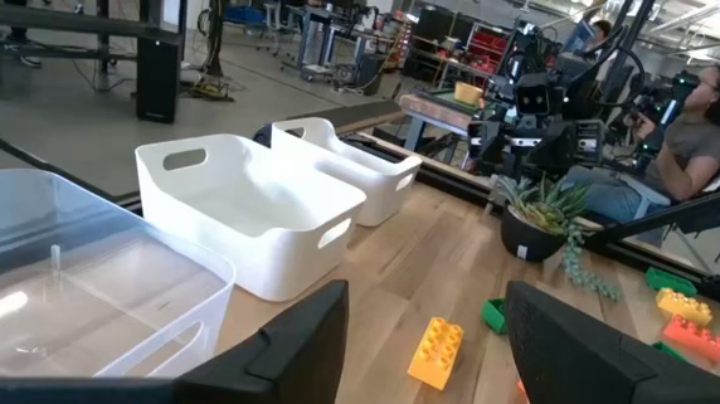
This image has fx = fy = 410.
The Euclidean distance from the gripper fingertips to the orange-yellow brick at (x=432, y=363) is 23.1 cm.
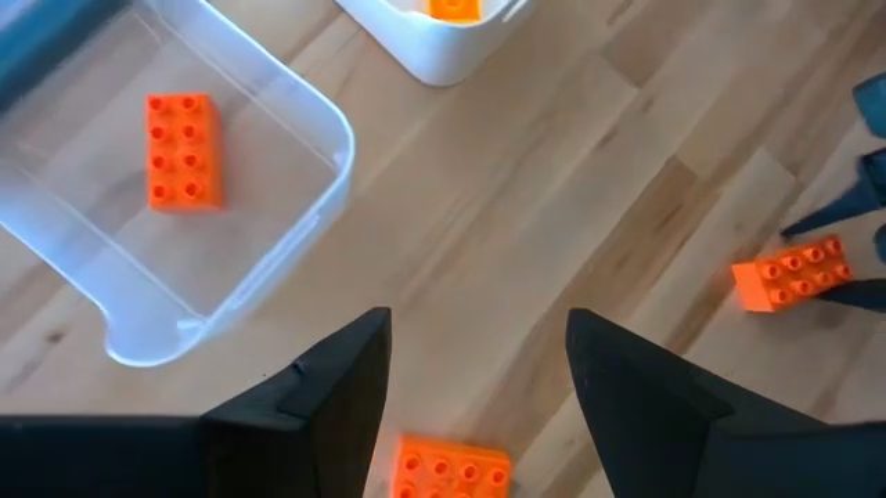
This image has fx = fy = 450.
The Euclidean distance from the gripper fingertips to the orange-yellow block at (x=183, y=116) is 22.2 cm.
